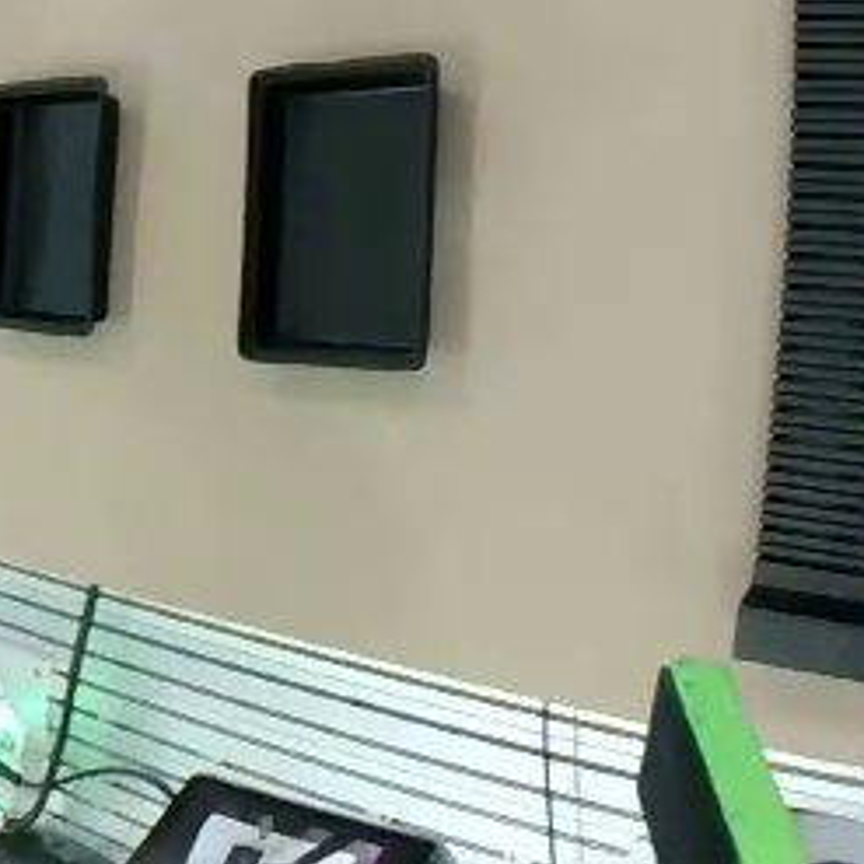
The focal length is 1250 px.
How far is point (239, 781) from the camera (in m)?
1.025
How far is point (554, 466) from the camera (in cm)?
71.6
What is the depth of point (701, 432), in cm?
66.6
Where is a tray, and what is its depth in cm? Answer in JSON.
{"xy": [337, 278], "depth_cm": 80.3}
